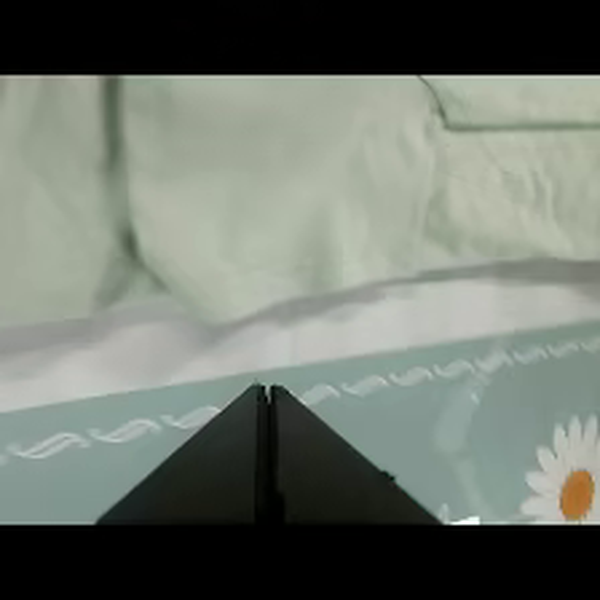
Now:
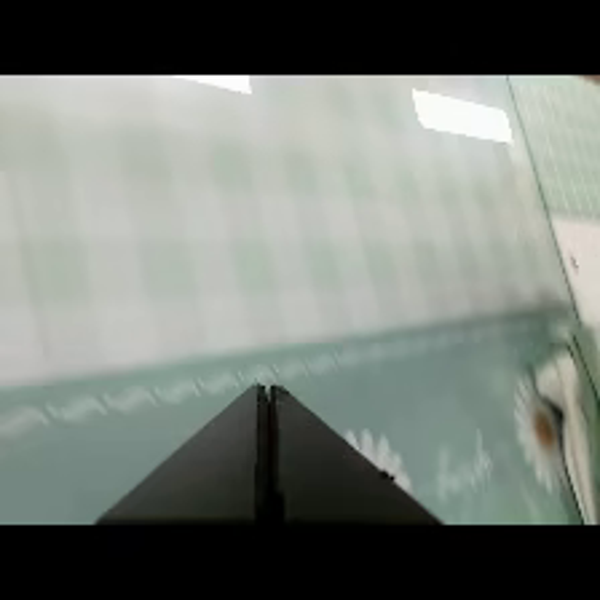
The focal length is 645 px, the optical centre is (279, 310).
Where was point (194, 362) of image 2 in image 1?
[435, 353]
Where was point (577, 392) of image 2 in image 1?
out of view
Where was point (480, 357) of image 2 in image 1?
out of view
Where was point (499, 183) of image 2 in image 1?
out of view
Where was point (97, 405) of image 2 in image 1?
[338, 399]
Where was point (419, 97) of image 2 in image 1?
out of view
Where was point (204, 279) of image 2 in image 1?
[459, 259]
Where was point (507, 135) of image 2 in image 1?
out of view
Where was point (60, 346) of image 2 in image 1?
[310, 338]
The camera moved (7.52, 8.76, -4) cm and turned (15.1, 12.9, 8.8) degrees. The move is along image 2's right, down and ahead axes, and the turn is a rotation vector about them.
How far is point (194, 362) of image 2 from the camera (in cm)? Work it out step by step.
In image 1: (435, 353)
Lens distortion: small
With the camera's turn undone = (435, 353) rotated by (-15.1, -12.9, -8.8) degrees = (309, 513)
Parallax in y = 513 - 362 = 151 px
Pixels from centre = 513 - 310 = 203 px
Depth = (focal length * move down - pixels from centre * move ahead) / parallax = (645 * 8.76 - 203 * (-4)) / 151 = (5650.2 - (-812)) / 151 = 6462.2 / 151 = 42.8 cm
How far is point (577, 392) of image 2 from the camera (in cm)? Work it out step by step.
In image 1: out of view, so can't triangulate
Depth by eye: about 79.3 cm
